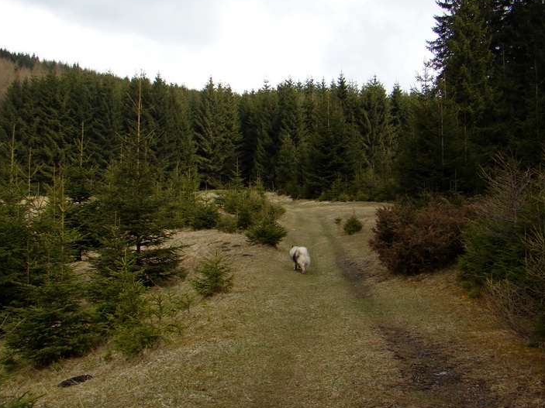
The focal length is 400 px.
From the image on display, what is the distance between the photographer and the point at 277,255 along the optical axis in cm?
1537

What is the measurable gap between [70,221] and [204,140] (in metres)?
43.0

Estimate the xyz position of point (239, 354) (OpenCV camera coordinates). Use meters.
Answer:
(-0.52, 2.38, 6.34)

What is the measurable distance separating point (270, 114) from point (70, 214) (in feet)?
157

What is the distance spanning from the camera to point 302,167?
42.0 metres

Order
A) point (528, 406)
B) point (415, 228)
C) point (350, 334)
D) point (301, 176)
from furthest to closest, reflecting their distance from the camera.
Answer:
point (301, 176) → point (415, 228) → point (350, 334) → point (528, 406)

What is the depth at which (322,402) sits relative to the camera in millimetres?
4544

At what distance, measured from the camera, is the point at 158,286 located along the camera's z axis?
462 inches

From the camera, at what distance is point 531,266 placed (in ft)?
19.2

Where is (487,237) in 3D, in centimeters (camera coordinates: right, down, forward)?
(442, 69, 805)

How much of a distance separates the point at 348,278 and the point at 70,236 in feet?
25.9

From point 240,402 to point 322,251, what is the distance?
1320cm

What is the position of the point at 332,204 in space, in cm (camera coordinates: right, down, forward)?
(527, 0, 3469)

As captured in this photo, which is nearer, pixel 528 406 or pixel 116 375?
pixel 528 406

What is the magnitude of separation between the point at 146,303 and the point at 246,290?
12.3ft

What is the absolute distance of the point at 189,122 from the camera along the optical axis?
190 ft

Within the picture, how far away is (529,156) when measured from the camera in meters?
17.6

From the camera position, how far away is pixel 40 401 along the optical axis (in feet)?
17.8

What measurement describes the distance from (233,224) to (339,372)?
13.9 metres

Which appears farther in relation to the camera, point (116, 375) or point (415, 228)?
point (415, 228)

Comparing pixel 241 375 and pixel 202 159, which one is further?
pixel 202 159

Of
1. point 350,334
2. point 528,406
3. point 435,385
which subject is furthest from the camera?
point 350,334

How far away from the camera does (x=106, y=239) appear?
1051cm
